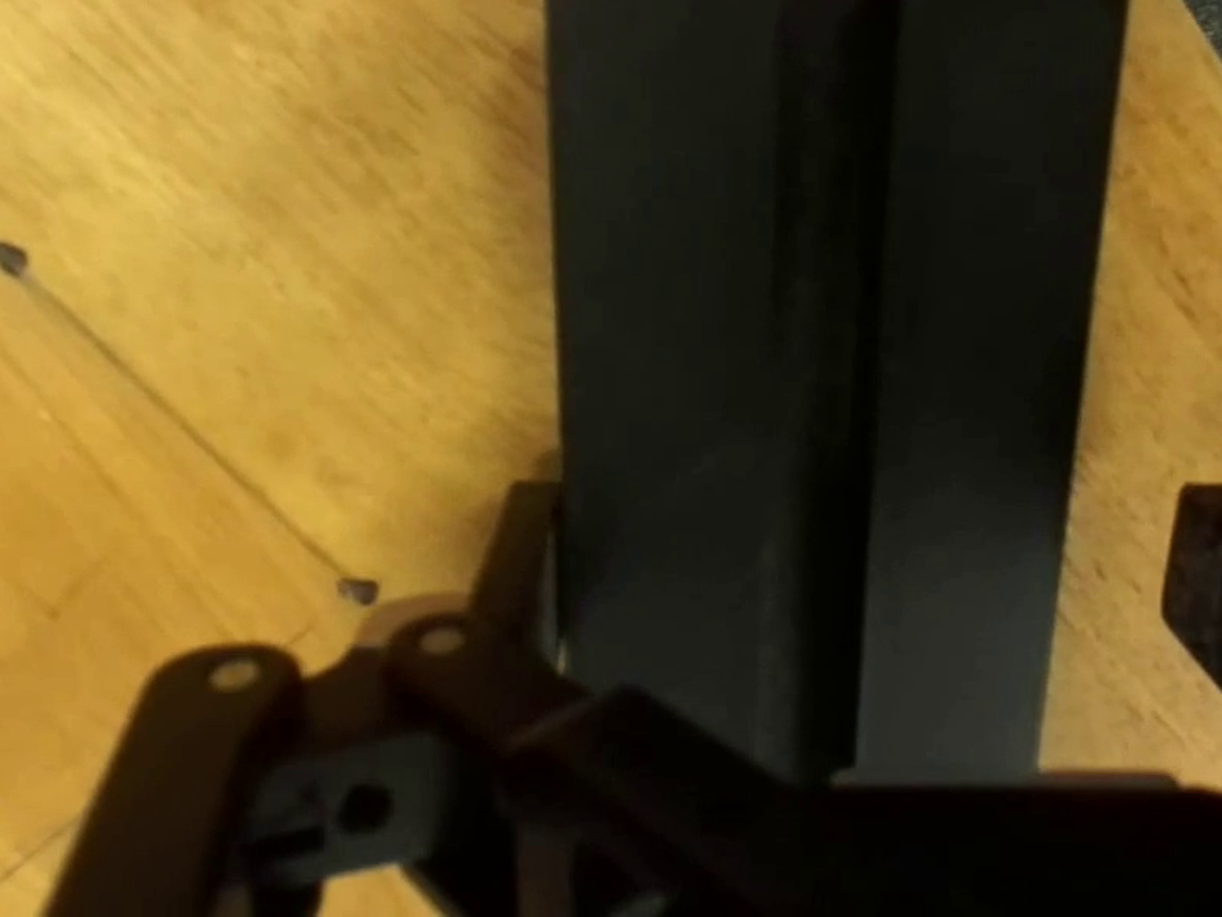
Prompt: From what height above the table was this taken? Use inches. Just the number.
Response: 6.2

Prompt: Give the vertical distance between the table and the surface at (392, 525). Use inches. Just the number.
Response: 0.0

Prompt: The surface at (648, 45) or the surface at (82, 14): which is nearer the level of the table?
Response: surface at (82, 14)

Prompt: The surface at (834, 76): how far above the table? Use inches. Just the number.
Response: 0.6

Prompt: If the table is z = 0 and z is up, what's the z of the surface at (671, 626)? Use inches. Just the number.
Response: 1.1

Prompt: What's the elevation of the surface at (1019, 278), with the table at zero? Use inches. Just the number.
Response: 1.0

